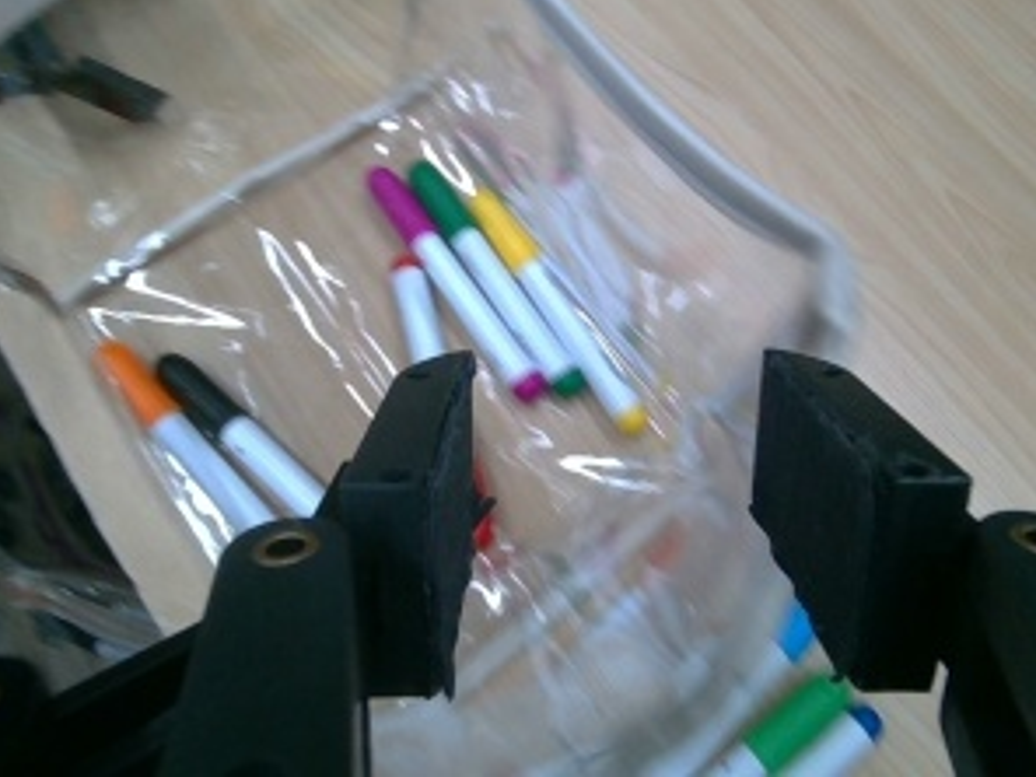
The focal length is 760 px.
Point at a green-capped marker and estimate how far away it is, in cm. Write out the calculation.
Pixel: (435, 194)
Edges: (415, 164), (574, 395)
Size in the image = √((574 − 415)² + (395 − 164)²) = 280 px
True size ≈ 13.3 cm
Depth = focal length × true size / size in the image = 760 × 13.3 / 280 = 36.1 cm
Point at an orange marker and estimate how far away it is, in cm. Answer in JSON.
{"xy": [173, 435], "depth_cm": 30.8}
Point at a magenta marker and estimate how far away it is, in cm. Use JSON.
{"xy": [512, 365], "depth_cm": 32.5}
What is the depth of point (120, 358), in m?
0.320
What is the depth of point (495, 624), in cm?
30.2
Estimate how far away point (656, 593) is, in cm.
30.0
